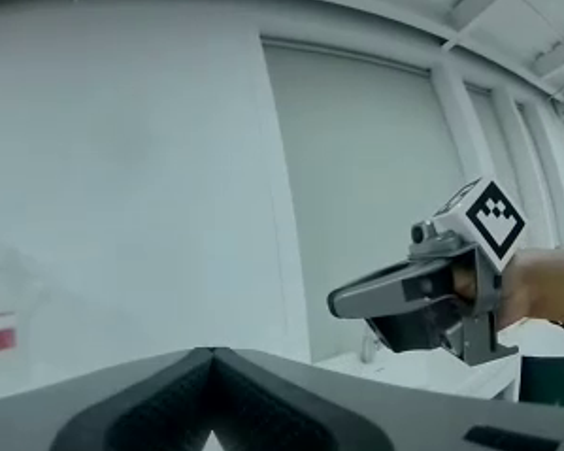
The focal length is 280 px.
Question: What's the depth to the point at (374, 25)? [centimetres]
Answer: 176.2 cm

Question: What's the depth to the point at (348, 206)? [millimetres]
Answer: 1547 mm

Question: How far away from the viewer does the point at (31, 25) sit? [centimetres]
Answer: 90.5 cm

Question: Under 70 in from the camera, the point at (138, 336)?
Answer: yes

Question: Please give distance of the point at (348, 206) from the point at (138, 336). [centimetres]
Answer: 118.3 cm

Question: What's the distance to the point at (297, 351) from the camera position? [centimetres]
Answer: 114.3 cm

